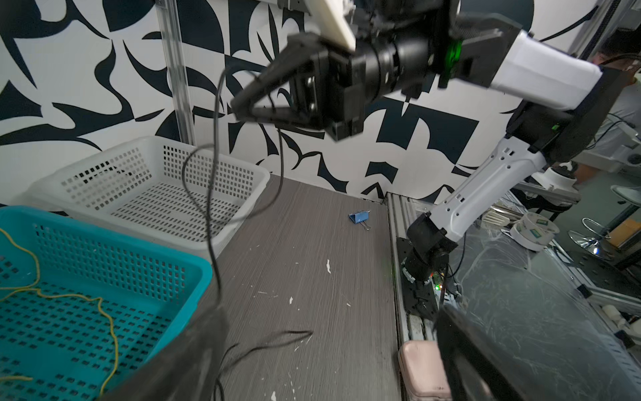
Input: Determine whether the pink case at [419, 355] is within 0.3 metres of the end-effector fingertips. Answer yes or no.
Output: no
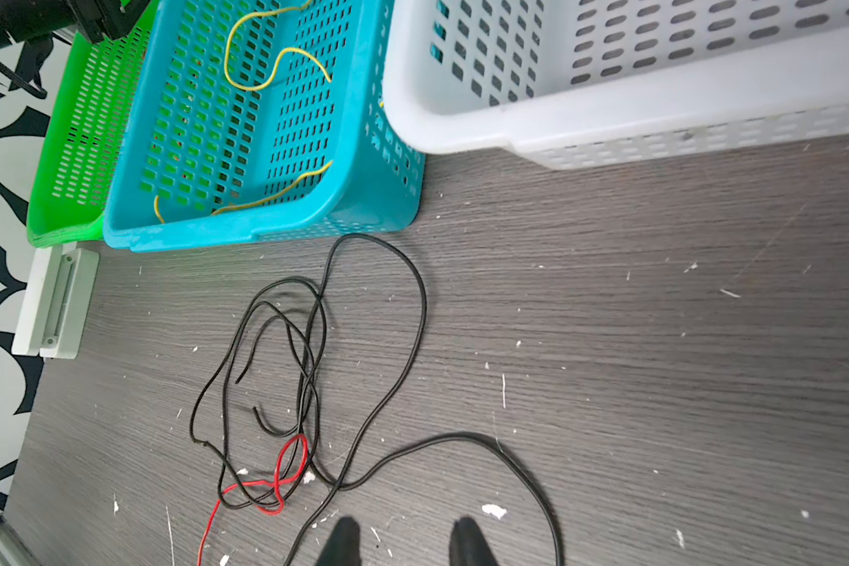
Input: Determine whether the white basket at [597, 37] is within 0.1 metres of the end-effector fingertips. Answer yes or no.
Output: no
